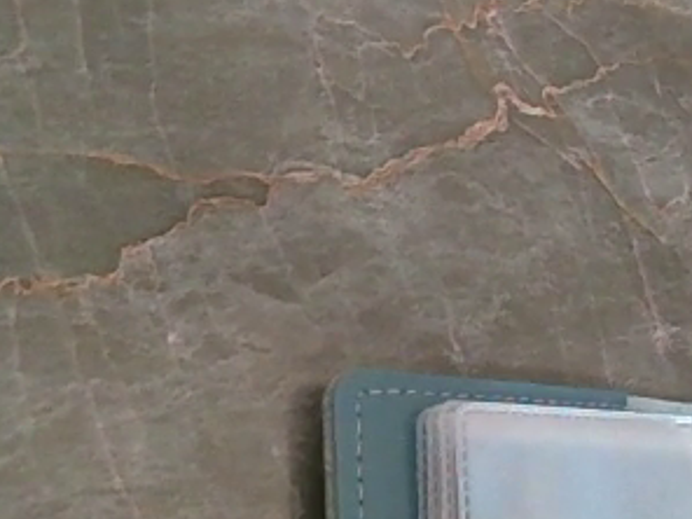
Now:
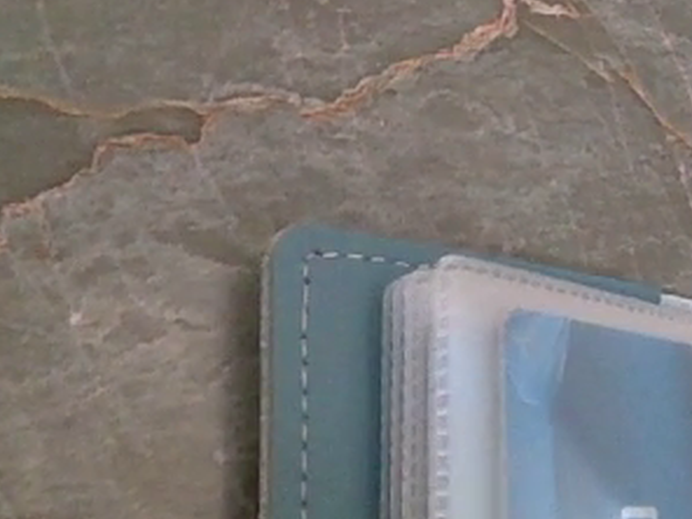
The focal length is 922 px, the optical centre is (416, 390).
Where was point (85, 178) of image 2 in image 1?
[181, 230]
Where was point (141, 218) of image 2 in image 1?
[221, 262]
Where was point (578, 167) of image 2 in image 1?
[553, 237]
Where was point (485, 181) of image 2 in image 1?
[480, 245]
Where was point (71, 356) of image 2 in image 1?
[167, 367]
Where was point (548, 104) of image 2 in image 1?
[530, 186]
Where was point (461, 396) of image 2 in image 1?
moved
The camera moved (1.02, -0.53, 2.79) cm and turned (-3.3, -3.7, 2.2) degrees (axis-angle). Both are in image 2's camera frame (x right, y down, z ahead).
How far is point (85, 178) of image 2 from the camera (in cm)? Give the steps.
Same point in image 1: (181, 230)
Lens distortion: small
Without the rotation = (181, 230) rotated by (3.3, 3.7, -2.2) degrees = (234, 185)
Shift in x = 234 - 85 = 149 px
Pixels from centre = 234 - 416 = -182 px
Depth = (focal length · move right - pixels from centre · move ahead) / shift = (922 · 1.02 - (-182) · 2.79) / 149 = (940.44 - (-507.78)) / 149 = 1448.22 / 149 = 9.7 cm
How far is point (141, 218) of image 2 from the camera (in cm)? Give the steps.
Same point in image 1: (221, 262)
Lens distortion: small
Without the rotation = (221, 262) rotated by (3.3, 3.7, -2.2) degrees = (275, 216)
Shift in x = 275 - 141 = 134 px
Pixels from centre = 275 - 416 = -141 px
Depth = (focal length · move right - pixels from centre · move ahead) / shift = (922 · 1.02 - (-141) · 2.79) / 134 = (940.44 - (-393.39)) / 134 = 1333.83 / 134 = 10.0 cm
